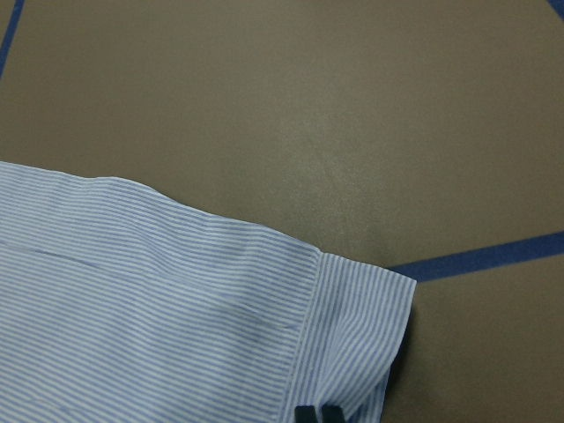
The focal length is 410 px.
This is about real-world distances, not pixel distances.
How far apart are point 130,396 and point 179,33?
247 mm

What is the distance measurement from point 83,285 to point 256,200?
0.101 m

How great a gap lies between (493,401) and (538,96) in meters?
0.158

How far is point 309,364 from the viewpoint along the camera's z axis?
0.565 feet

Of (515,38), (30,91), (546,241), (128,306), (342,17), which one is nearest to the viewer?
(546,241)

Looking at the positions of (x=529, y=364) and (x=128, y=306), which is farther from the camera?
(x=128, y=306)

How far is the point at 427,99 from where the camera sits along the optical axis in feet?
0.756

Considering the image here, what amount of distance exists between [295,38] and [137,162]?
0.133m

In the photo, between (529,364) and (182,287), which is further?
(182,287)

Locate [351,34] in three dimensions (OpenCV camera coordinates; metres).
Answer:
(0.045, -0.115, 0.267)

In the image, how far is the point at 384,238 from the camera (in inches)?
7.70

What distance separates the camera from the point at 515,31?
0.796ft

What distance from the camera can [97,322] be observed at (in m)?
0.201

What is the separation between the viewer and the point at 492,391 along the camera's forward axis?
6.19 inches

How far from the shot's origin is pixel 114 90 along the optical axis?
0.934 feet

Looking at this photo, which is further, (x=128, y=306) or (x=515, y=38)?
(x=515, y=38)

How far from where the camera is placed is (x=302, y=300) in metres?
0.185

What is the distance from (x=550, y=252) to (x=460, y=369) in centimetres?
6.6

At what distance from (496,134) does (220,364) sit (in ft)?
0.583

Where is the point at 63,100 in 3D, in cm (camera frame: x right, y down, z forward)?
(-15.6, -7.9, 29.0)

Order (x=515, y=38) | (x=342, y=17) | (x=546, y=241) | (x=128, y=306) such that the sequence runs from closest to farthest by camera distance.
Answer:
(x=546, y=241), (x=128, y=306), (x=515, y=38), (x=342, y=17)

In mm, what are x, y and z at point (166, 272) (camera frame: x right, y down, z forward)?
(-59, 32, 206)

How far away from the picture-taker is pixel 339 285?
18.6cm
